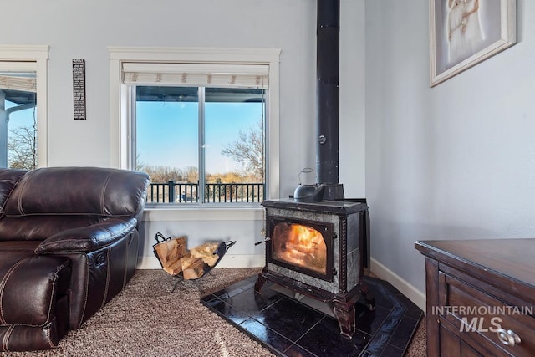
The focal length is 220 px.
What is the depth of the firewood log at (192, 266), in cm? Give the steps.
Edge pixels: (192, 256), (192, 279)
True size ≈ 18.5 cm
Apparent size = 279 − 256 = 23 px
Depth = focal length × true size / apparent size = 220 × 18.5 / 23 = 177.0 cm
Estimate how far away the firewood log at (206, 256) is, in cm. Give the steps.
Edge pixels: (190, 255), (218, 255)
True size ≈ 23.7 cm
Apparent size = 218 − 190 = 28 px
Depth = focal length × true size / apparent size = 220 × 23.7 / 28 = 186.2 cm
